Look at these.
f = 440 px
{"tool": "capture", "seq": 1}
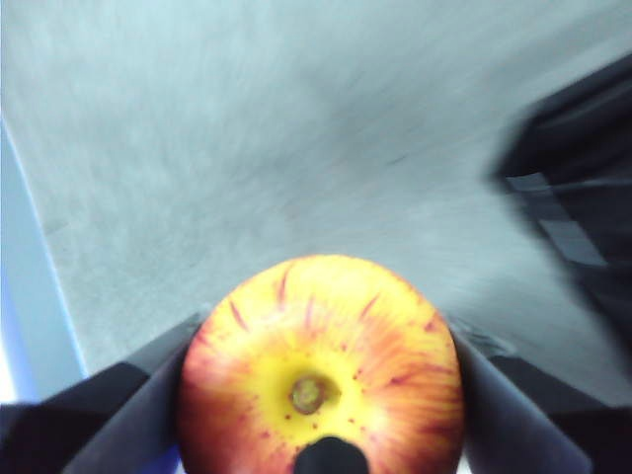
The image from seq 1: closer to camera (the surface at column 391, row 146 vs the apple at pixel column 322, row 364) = the apple at pixel column 322, row 364
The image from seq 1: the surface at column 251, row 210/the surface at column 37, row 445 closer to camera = the surface at column 37, row 445
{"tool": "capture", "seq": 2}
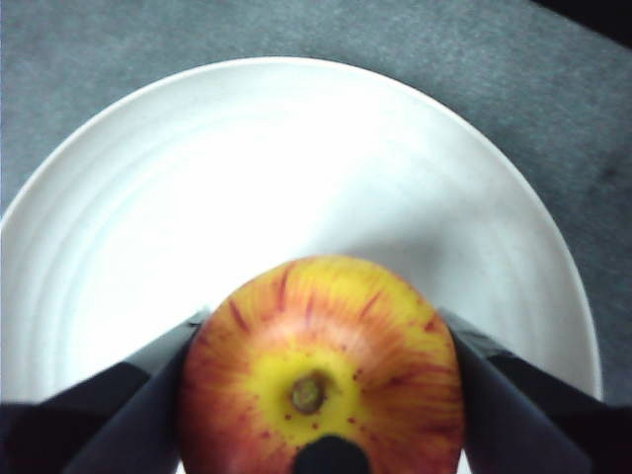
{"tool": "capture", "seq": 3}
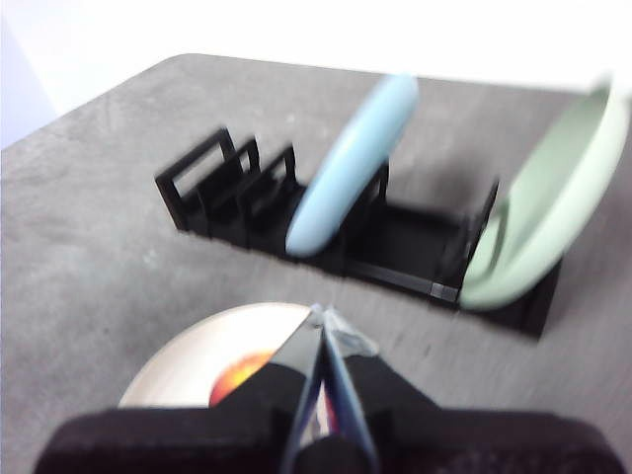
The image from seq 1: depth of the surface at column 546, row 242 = 11 in
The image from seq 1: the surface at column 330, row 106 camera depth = 12 in
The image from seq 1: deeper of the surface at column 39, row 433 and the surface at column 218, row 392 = the surface at column 218, row 392
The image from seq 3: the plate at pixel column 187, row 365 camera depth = 14 in
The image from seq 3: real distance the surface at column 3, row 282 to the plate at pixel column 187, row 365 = 11 in
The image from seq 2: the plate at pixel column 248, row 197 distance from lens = 7 in
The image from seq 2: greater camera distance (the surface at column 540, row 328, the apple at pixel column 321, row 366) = the surface at column 540, row 328
